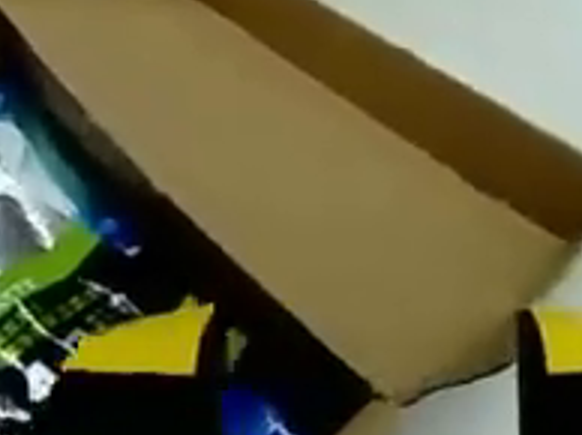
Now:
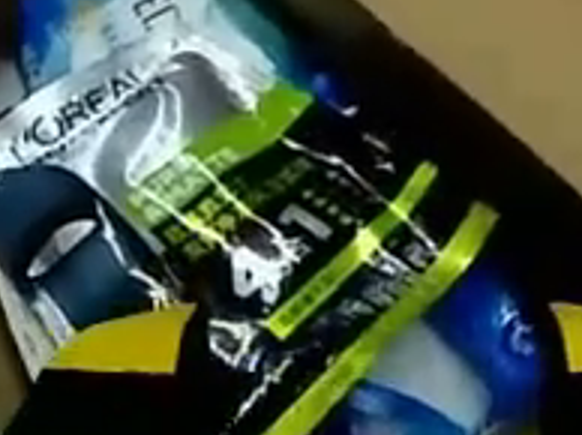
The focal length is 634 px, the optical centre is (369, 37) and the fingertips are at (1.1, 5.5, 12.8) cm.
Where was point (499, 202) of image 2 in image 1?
[247, 330]
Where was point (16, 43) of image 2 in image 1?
out of view
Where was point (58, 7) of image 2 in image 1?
out of view
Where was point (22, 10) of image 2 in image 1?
out of view
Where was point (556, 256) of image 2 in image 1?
[291, 373]
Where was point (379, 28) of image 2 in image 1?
[146, 181]
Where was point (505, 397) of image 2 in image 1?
out of view
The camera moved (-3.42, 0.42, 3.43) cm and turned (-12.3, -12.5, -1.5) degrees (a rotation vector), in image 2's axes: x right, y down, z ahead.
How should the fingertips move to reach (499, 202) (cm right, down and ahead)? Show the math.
Match in image 1: (247, 330)
Lens distortion: too large to triangulate
Depth by eye ≈ 17.2 cm
Right of the camera ≈ 3.7 cm
Down from the camera ≈ 4.7 cm
From the fingertips = (right, down, depth) − fingertips = (3.7, 4.7, 17.2) − (1.1, 5.5, 12.8) = (2.6, -0.8, 4.4) cm
Is that point where the fingertips would close? no
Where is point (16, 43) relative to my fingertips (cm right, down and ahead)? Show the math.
Match in image 1: out of view, so can't triangulate
Depth by eye ≈ 28.1 cm
Right of the camera ≈ -17.6 cm
Down from the camera ≈ 0.3 cm
From the fingertips = (right, down, depth) − fingertips = (-17.6, 0.3, 28.1) − (1.1, 5.5, 12.8) = (-18.7, -5.2, 15.3) cm
Is that point where the fingertips would close? no
